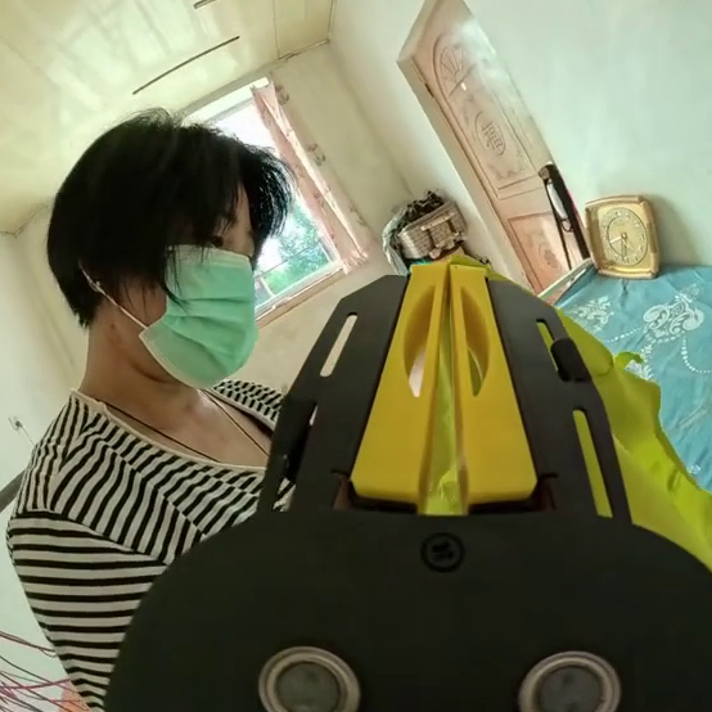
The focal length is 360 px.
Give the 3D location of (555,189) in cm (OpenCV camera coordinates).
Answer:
(114.6, -95.0, 171.9)

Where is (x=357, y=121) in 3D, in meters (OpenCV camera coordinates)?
(-0.090, -2.607, 3.547)

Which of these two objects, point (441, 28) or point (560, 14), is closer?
point (560, 14)

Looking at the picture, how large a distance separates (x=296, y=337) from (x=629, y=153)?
3.639m

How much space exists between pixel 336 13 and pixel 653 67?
11.266 feet

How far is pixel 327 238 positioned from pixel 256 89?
1919 millimetres

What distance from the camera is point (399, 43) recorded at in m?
2.154

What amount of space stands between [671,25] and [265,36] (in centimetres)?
366.3

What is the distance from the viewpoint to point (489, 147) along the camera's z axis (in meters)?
2.205

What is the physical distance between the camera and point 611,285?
1.472 meters

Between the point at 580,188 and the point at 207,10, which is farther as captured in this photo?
the point at 207,10

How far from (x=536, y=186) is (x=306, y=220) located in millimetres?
2644

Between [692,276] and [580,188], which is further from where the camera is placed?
[580,188]

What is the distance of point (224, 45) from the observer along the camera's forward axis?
2.597 meters

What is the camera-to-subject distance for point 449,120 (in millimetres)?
2456

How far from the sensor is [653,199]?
113.6cm

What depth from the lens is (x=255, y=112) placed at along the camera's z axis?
3603 mm

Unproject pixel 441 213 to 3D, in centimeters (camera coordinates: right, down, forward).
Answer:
(74.5, -127.1, 301.2)

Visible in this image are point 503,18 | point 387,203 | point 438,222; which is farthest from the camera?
point 387,203

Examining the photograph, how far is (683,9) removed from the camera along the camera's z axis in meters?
0.455

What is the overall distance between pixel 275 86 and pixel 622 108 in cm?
367.5

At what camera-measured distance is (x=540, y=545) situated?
48 mm

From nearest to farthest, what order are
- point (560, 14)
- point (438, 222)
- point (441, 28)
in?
point (560, 14)
point (441, 28)
point (438, 222)
